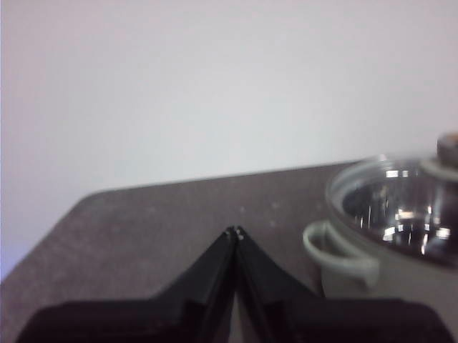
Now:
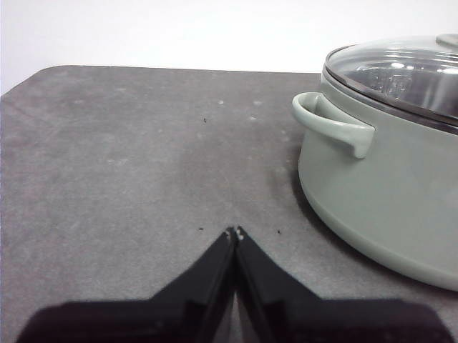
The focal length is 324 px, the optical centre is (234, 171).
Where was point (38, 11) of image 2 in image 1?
[78, 150]
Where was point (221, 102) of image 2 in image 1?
[242, 210]
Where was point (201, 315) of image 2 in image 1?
on the gripper
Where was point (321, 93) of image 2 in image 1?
[328, 222]
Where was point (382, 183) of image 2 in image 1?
hidden
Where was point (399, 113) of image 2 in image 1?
[396, 251]
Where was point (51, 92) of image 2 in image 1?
[91, 221]
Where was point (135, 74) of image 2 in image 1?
[163, 191]
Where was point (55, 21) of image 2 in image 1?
[92, 156]
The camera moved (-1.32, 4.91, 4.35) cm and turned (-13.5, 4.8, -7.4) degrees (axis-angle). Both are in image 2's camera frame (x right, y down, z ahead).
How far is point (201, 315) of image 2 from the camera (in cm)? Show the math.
Match in image 1: it moves with the camera, so can't triangulate
Depth by eye ≈ 6.9 cm
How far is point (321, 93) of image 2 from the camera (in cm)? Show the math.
Match in image 1: (328, 222)
Lens distortion: small
Without the rotation = (328, 222) rotated by (13.5, -4.8, 7.4) degrees = (296, 155)
Disparity in y = 155 − 93 = 62 px
Pixels from centre = 155 − 171 = -16 px
Depth = (focal length × move down − pixels from centre × move ahead) ÷ disparity = (324 × 4.91 − (-16) × 4.35) ÷ 62 = (1590.84 − (-69.6)) ÷ 62 = 1660.44 ÷ 62 = 26.8 cm
